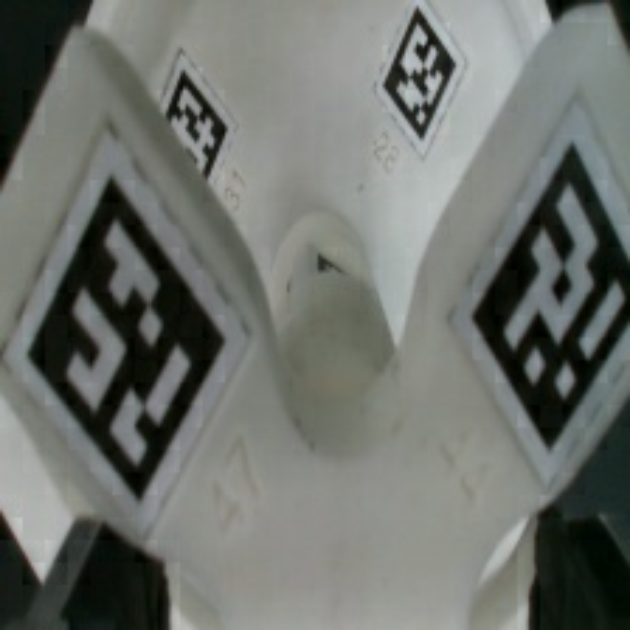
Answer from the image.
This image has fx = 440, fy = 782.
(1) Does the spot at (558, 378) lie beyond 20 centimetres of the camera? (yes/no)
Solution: no
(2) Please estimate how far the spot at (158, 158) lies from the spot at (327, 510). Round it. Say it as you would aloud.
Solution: four centimetres
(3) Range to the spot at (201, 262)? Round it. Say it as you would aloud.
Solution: seven centimetres
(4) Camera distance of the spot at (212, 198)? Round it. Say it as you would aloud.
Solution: seven centimetres
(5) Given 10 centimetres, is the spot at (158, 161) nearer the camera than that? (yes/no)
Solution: yes
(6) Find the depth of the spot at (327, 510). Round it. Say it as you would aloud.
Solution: seven centimetres
